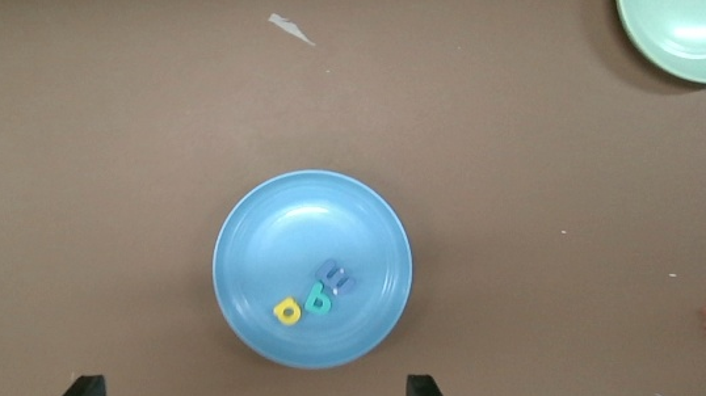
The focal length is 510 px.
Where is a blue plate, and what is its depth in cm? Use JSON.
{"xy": [302, 220], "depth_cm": 52.3}
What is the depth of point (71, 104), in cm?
52.6
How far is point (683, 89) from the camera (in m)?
0.52
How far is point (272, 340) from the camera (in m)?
0.52
